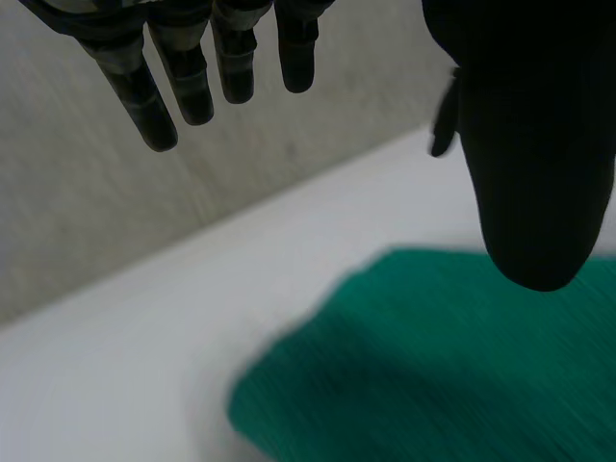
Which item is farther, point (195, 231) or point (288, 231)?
point (195, 231)

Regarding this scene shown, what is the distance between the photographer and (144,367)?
0.355m

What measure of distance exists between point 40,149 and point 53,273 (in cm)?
19.4

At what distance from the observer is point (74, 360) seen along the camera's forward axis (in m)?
0.421

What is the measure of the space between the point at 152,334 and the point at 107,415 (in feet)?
0.369

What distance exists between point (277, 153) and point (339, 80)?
0.205m

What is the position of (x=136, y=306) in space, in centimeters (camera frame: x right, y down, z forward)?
(-23.4, 9.8, 50.9)

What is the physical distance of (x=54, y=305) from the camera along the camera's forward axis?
60.6 cm

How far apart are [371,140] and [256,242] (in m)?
0.402

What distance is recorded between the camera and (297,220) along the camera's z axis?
1.982 ft

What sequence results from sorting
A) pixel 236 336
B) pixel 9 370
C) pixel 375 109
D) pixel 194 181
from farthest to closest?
pixel 375 109
pixel 194 181
pixel 9 370
pixel 236 336

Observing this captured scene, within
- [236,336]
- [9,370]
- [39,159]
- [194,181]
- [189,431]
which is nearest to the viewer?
[189,431]

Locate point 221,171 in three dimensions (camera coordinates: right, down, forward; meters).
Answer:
(-0.161, -0.115, 0.697)

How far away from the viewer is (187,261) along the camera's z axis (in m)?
0.620

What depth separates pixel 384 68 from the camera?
82.3 centimetres

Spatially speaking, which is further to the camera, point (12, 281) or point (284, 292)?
point (12, 281)

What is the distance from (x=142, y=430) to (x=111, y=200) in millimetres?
448

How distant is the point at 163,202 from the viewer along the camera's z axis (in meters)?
0.658

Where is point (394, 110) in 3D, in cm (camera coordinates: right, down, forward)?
(19.2, -28.1, 85.2)

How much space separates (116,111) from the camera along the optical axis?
23.70 inches

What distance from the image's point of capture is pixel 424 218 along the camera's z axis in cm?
44.5

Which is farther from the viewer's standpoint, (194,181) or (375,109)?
(375,109)

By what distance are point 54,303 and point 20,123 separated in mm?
281
